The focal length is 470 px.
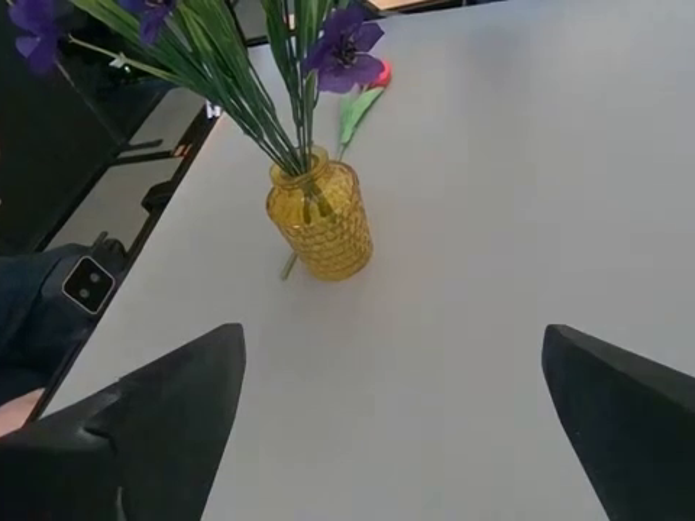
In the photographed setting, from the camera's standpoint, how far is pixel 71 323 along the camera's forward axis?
1.434 feet

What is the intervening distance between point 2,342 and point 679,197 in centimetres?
65.8

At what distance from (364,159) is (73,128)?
2371mm

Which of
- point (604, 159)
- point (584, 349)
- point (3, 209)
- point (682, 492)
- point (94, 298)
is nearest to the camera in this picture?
point (682, 492)

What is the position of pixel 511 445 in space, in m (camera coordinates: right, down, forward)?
(0.095, 0.107, 0.267)

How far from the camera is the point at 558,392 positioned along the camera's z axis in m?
0.099

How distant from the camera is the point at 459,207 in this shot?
15.75 inches

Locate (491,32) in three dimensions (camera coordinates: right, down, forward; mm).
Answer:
(178, -282, 573)

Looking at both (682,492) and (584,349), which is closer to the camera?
(682,492)

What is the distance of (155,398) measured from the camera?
0.228 feet

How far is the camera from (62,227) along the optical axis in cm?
223.0

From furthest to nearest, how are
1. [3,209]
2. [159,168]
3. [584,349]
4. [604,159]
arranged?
[159,168] → [3,209] → [604,159] → [584,349]

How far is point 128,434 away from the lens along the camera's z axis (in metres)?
0.061

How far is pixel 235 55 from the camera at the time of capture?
0.238 m

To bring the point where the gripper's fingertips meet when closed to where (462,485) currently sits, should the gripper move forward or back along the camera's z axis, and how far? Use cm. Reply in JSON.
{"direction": "forward", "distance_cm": 15.1}

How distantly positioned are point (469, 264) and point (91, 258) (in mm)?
344

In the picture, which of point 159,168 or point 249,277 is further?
point 159,168

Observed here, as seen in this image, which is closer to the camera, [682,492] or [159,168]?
[682,492]

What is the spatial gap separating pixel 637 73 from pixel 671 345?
0.297 m

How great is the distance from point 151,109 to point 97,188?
718mm

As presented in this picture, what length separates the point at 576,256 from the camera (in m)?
0.336

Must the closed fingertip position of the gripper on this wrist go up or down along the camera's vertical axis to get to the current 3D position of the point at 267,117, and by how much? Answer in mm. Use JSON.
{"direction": "up", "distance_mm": 105}

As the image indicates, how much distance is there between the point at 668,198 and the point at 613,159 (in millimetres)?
58

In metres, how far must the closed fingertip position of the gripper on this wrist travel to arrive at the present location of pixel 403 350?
0.225

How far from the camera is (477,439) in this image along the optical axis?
0.274 m

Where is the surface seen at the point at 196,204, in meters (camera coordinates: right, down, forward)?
(-0.168, -0.062, 0.520)

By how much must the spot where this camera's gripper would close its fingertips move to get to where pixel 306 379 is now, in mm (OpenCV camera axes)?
(-42, 67, 227)
